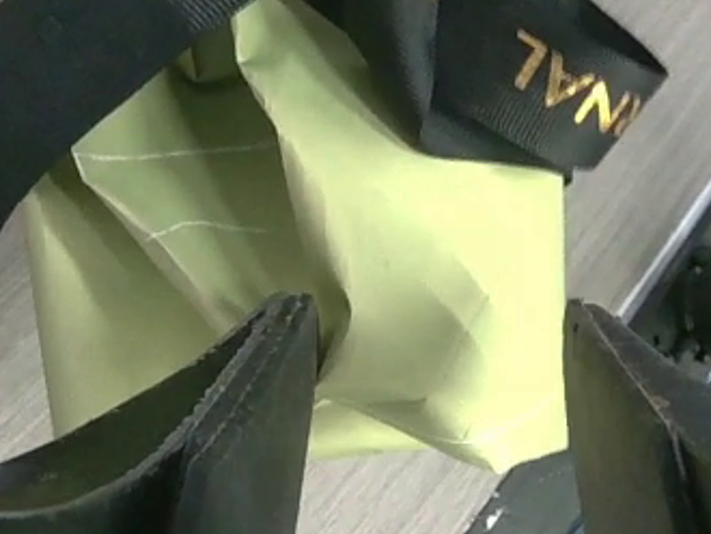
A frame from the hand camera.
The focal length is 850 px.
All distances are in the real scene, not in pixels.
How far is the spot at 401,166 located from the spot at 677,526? The distance separating the spot at 401,166 and the spot at 677,526 is roughly 3.6 in.
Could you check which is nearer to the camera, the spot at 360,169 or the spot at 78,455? In this photo, of the spot at 360,169 and the spot at 78,455, the one closer to the camera is the spot at 78,455.
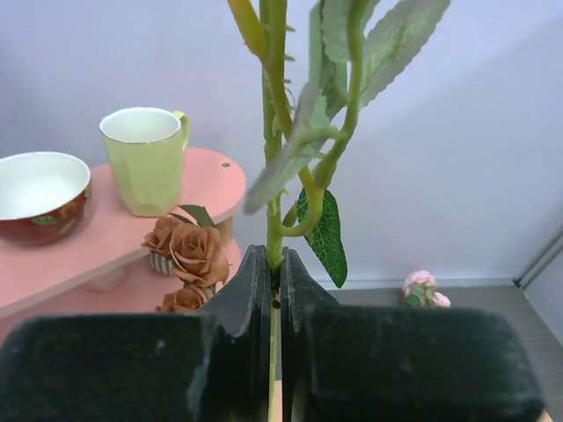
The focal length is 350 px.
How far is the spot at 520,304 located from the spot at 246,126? The distance separating the spot at 520,304 and the spot at 246,126 is roughly 32.8 in.
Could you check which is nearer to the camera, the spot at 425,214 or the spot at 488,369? In this photo, of the spot at 425,214 and the spot at 488,369, the one closer to the camera is the spot at 488,369.
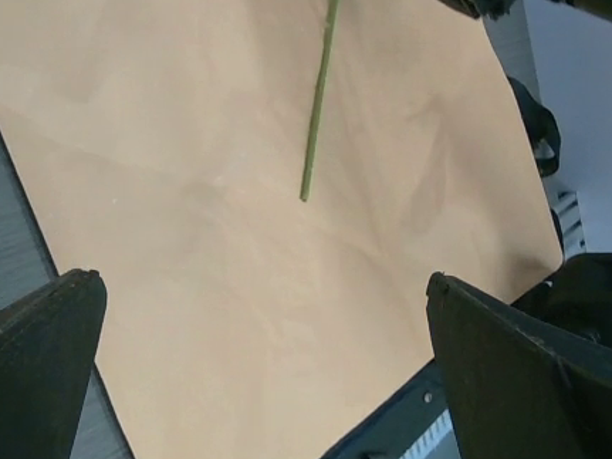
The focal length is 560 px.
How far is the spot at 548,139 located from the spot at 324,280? The distance separating the spot at 548,139 and the spot at 324,280 is roughly 17.1 in.
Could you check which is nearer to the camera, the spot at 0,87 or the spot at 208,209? In this photo, of the spot at 0,87 and the spot at 208,209, the one closer to the camera is the spot at 0,87.
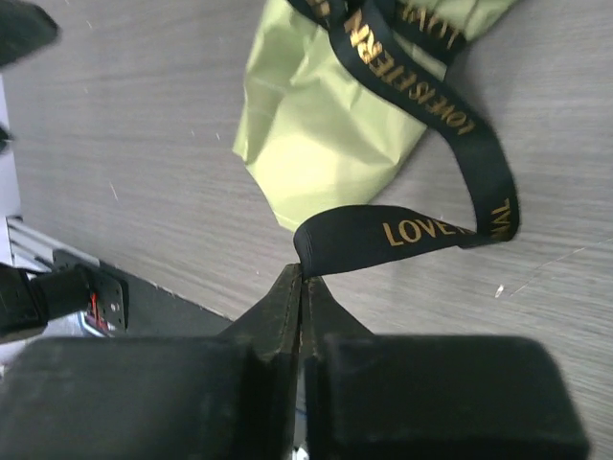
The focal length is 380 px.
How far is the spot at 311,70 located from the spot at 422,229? The distance separating the spot at 311,70 and the spot at 422,229 is roughly 5.0 in.
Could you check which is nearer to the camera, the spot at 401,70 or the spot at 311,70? In this photo, of the spot at 401,70 and the spot at 311,70, the one closer to the camera is the spot at 401,70.
